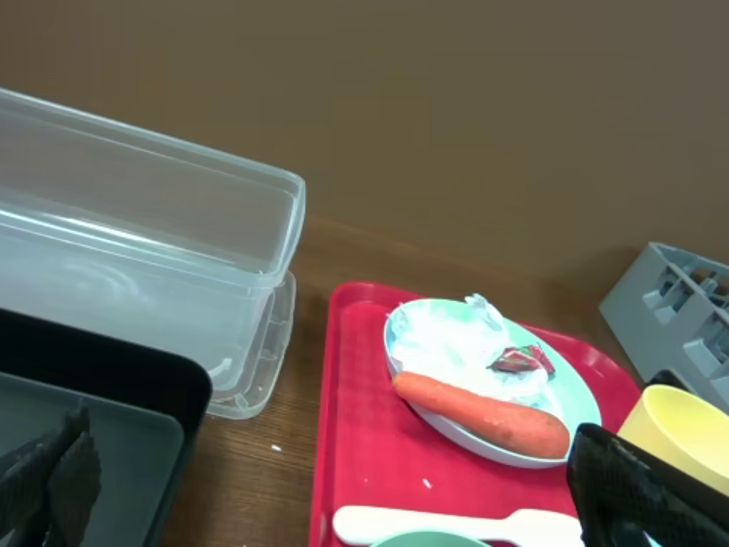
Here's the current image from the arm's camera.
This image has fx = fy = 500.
The z-distance from the camera to the wall seen at (x=456, y=105) is 56.0 cm.
Measured from the camera, the spot at (x=122, y=23) is 51.3 cm away.
Judging by eye, the spot at (x=298, y=211) is 36.6 cm from the camera.
How much farther the spot at (x=609, y=360) is than the spot at (x=293, y=505) from the camera: 22.4 cm.
The range from the camera to the spot at (x=164, y=433) is 28.0 cm.
The z-distance from the camera to the spot at (x=187, y=151) is 39.8 cm.
The camera sees the spot at (x=129, y=205) at a depth of 42.5 cm.
